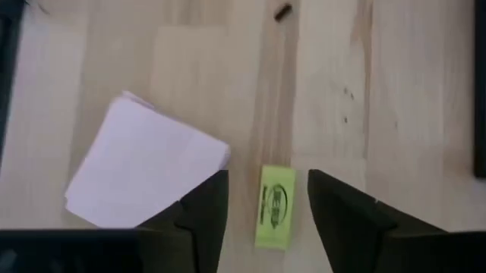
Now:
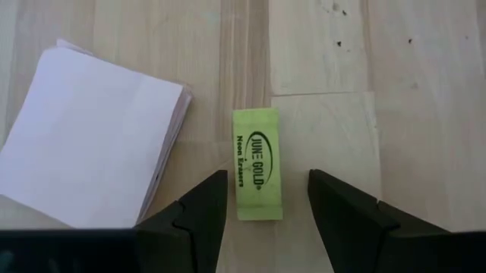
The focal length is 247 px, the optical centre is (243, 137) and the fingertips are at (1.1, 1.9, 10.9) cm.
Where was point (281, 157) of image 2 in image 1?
[293, 205]
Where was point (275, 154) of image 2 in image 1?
[289, 203]
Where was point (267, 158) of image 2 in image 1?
[283, 206]
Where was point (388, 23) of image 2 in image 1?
[381, 109]
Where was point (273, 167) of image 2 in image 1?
[286, 213]
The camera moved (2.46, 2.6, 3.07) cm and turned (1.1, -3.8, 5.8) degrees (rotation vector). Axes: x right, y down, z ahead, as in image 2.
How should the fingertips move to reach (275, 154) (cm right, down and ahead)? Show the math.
Match in image 1: (289, 203)
Lens distortion: small
Corrected for the turn = (289, 203) rotated by (-1.1, 3.8, -5.8) degrees = (313, 203)
Parallax in y = 203 - 154 = 49 px
Pixels from centre = 203 - 137 = 66 px
Depth = (focal length * move down - pixels from centre * move ahead) / parallax = (247 * 2.6 - 66 * 3.07) / 49 = (642.2 - 202.62) / 49 = 439.58 / 49 = 9.0 cm
Right of the camera = (x - centre x) * depth / focal length = (275 - 243) * 9.0 / 247 = 1.2 cm
Down from the camera = (y - centre y) * depth / focal length = (154 - 137) * 9.0 / 247 = 0.6 cm
Offset = (right, down, depth) - fingertips = (1.2, 0.6, 9.0) - (1.1, 1.9, 10.9) = (0.1, -1.3, -1.9) cm
If I closed now, would that point be between the fingertips? no
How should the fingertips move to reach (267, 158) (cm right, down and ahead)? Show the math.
Match in image 1: (283, 206)
Lens distortion: small
Corrected for the turn = (283, 206) rotated by (-1.1, 3.8, -5.8) degrees = (307, 207)
Parallax in y = 207 - 158 = 49 px
Pixels from centre = 207 - 137 = 70 px
Depth = (focal length * move down - pixels from centre * move ahead) / parallax = (247 * 2.6 - 70 * 3.07) / 49 = (642.2 - 214.9) / 49 = 427.3 / 49 = 8.7 cm
Right of the camera = (x - centre x) * depth / focal length = (267 - 243) * 8.7 / 247 = 0.8 cm
Down from the camera = (y - centre y) * depth / focal length = (158 - 137) * 8.7 / 247 = 0.7 cm
Offset = (right, down, depth) - fingertips = (0.8, 0.7, 8.7) - (1.1, 1.9, 10.9) = (-0.3, -1.2, -2.2) cm
If I closed now, would that point be between the fingertips? no
